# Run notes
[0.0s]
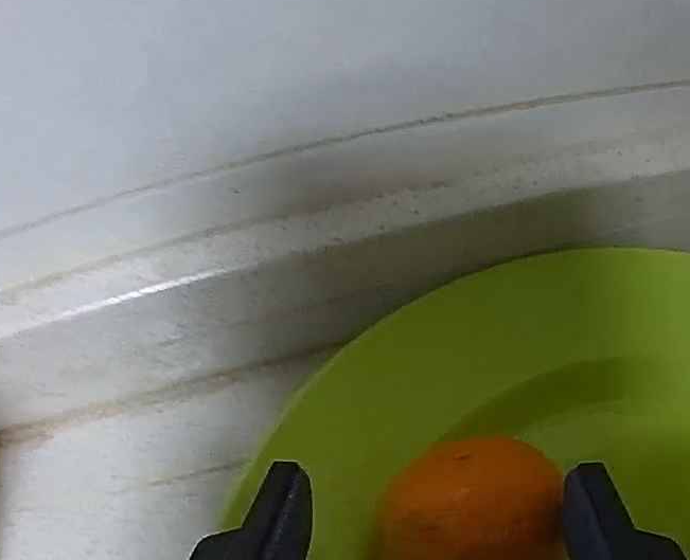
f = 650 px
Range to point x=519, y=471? Approximately 4.9 in.
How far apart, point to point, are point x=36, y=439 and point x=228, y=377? Approximately 2.7 in.
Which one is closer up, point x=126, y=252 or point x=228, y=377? Point x=126, y=252.
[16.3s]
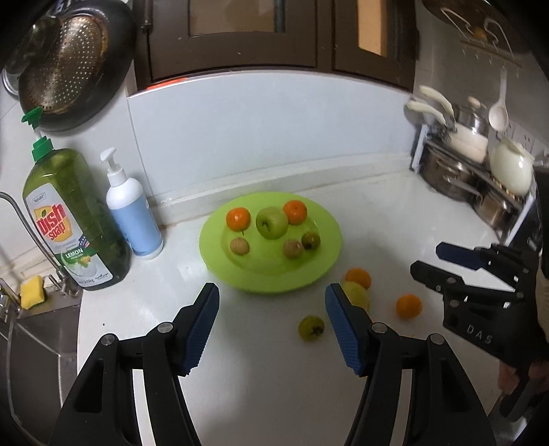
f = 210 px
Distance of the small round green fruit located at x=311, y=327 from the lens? Approximately 8.2 in.
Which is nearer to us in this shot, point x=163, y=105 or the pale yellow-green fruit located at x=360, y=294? The pale yellow-green fruit located at x=360, y=294.
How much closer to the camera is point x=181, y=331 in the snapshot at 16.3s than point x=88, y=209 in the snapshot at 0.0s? 3.2 in.
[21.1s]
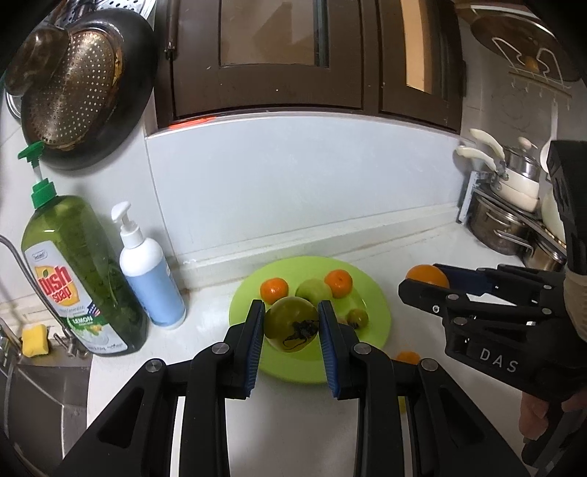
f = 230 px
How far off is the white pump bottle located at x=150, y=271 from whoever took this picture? Approximately 8.8 in.
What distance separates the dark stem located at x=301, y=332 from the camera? Approximately 4.0 in.
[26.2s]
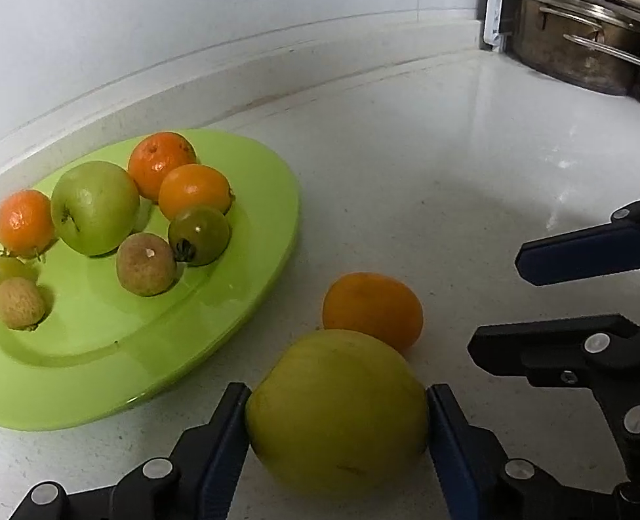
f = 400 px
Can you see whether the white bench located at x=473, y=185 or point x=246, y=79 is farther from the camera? Point x=246, y=79.
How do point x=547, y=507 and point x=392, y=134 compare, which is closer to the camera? Point x=547, y=507.
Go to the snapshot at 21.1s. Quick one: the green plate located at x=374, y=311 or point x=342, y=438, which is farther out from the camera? The green plate located at x=374, y=311.
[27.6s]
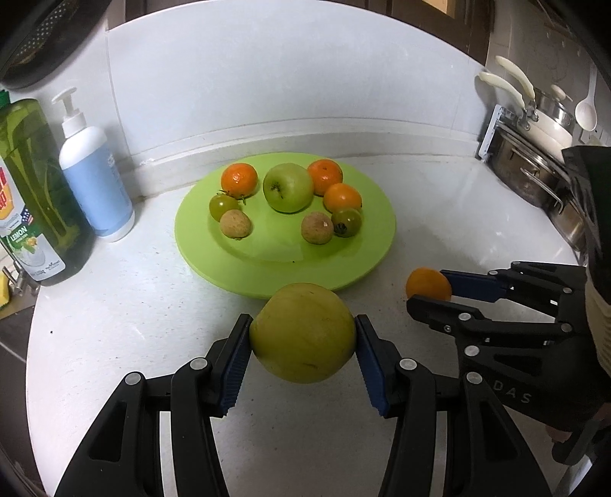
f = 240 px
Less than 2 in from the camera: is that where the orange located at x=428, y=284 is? No.
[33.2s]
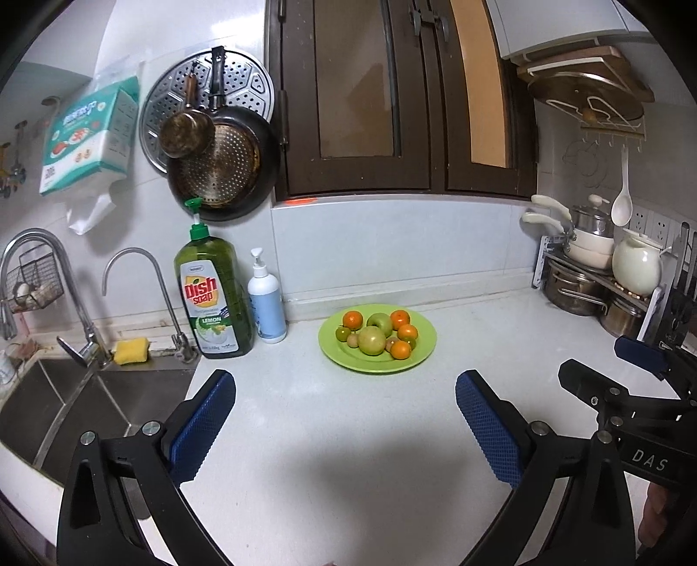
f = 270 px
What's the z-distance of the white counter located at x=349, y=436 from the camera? Approximately 12.6 in.
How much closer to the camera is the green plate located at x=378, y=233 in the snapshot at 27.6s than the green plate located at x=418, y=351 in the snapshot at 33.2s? 9.7 in.
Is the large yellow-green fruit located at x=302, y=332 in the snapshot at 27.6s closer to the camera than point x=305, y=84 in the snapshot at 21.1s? Yes.
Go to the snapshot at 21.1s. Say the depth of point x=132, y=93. Approximately 6.3 in.
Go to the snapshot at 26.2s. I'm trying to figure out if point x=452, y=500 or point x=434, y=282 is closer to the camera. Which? Point x=452, y=500.
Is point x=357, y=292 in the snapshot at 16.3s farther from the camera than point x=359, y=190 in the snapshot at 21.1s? No.
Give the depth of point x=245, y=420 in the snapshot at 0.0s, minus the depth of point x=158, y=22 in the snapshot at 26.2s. -2.9 in.
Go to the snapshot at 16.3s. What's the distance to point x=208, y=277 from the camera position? Approximately 11.4 in.
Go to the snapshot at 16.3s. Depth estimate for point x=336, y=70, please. Approximately 14.5 in.
